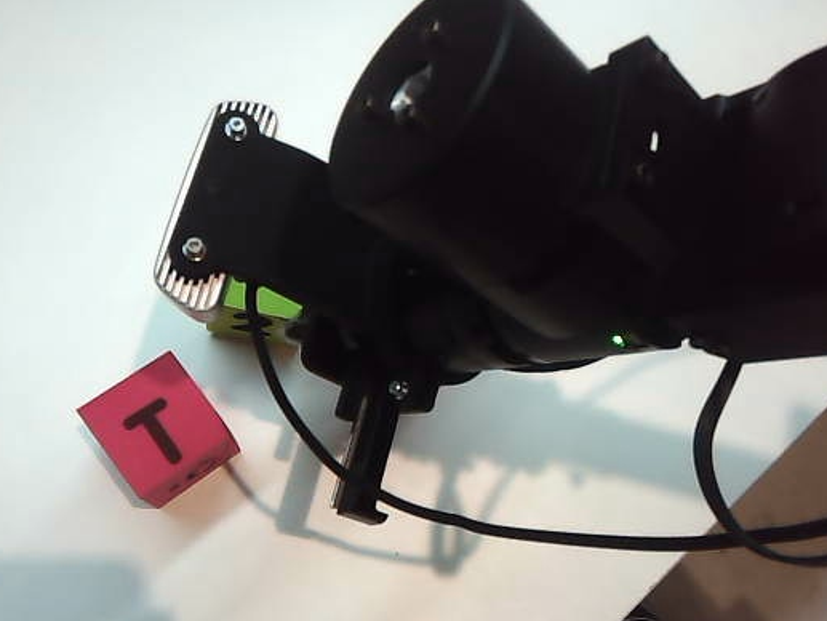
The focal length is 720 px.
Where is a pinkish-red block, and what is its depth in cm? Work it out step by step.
Pixel: (154, 421)
Opposite edges: (113, 461), (206, 397)
Apparent size = √((206 - 113)² + (461 - 397)²) = 113 px
Real size ≈ 4.9 cm
Depth = focal length × real size / apparent size = 720 × 4.9 / 113 = 31.2 cm
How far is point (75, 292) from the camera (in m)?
0.399
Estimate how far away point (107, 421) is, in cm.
33.5
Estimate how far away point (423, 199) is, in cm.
15.6
